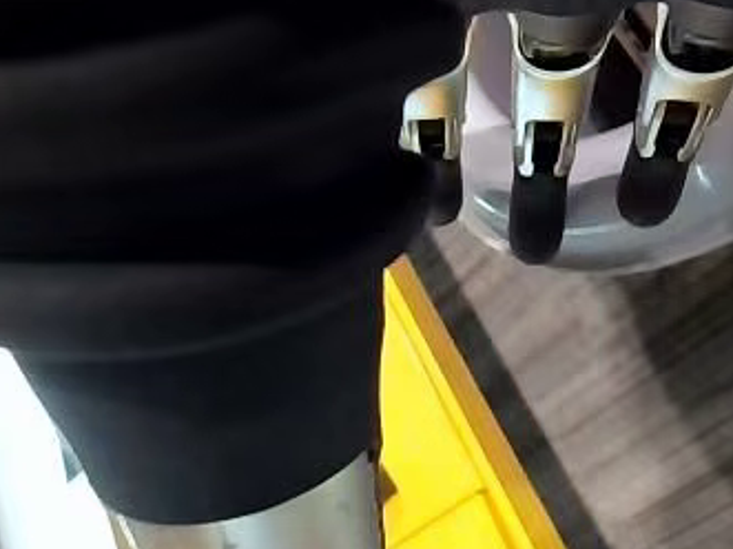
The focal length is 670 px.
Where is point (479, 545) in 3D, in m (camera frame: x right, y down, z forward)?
(0.081, 0.196, 0.462)

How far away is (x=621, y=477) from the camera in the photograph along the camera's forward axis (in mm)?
588

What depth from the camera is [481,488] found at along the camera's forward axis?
48.2 cm

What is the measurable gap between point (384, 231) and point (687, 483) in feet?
1.942

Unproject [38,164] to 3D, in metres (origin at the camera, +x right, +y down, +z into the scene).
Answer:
(-0.022, -0.007, 0.049)

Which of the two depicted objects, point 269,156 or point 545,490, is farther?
point 545,490

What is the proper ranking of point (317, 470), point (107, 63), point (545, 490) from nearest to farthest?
point (107, 63) → point (317, 470) → point (545, 490)

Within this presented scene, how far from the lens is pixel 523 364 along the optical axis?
673mm

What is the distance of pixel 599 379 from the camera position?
2.035ft

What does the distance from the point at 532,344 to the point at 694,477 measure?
0.199m

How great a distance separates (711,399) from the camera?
0.551m

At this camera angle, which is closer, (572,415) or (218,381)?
(218,381)

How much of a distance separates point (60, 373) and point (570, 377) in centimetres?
62.8

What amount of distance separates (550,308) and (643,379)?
119 millimetres

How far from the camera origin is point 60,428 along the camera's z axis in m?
0.065

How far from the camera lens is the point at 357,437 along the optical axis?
2.77 inches

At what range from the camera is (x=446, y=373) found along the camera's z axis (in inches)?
21.42

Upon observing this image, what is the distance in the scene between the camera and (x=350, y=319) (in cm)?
6.5

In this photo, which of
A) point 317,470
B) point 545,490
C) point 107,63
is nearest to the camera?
point 107,63

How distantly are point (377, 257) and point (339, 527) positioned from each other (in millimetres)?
30

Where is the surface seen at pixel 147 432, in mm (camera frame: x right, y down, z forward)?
(-19, 14, 62)

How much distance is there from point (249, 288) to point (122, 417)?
18 millimetres
